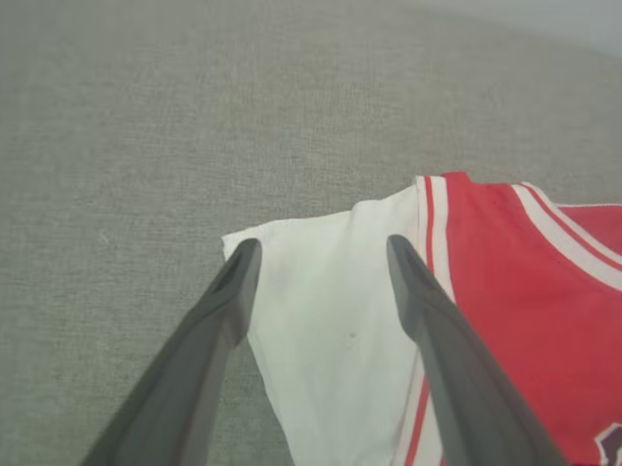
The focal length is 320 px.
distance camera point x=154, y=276 I'd estimate 6.8 in.
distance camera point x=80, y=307 I'd estimate 6.5 in.
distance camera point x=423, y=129 I'd estimate 8.8 in.
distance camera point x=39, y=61 I'd estimate 8.7 in.
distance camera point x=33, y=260 I'd estimate 6.8 in.
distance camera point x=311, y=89 I'd estimate 8.9 in.
